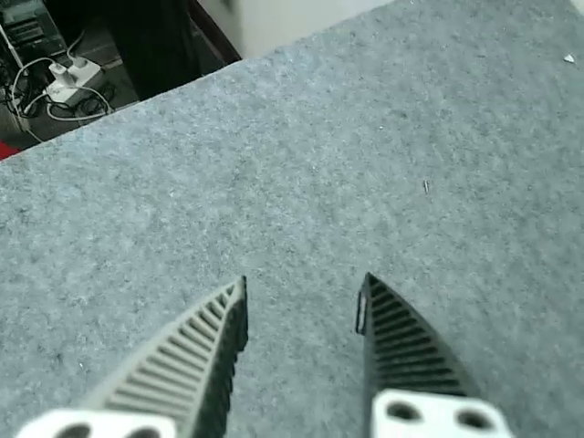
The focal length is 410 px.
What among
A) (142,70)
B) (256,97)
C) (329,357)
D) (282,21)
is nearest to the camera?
(329,357)

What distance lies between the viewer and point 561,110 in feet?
0.98

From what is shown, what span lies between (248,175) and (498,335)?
7.42 inches

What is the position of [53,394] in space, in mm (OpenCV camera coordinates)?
(-140, 98, 243)

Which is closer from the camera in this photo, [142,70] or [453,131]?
[453,131]

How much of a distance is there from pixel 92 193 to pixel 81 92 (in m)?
1.18

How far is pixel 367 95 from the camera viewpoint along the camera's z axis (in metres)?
0.32

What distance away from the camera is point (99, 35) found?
139.5 centimetres

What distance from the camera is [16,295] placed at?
26.9 centimetres

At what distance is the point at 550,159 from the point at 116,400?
0.30 metres

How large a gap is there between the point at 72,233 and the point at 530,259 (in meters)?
0.30

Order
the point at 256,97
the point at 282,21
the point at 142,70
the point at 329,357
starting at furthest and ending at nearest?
1. the point at 142,70
2. the point at 282,21
3. the point at 256,97
4. the point at 329,357

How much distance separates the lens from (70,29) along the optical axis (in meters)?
1.39

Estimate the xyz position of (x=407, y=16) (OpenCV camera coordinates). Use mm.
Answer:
(97, -176, 345)

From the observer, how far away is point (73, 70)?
1.28 metres

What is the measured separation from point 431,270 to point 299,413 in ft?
0.38

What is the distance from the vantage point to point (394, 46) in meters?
0.33

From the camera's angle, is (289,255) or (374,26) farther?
(374,26)

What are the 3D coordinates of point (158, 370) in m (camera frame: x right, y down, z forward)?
(-0.029, 0.031, 0.090)

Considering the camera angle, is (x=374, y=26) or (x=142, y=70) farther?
(x=142, y=70)

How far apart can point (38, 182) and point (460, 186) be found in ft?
0.97

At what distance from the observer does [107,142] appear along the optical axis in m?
0.30

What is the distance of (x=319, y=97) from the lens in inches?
12.47
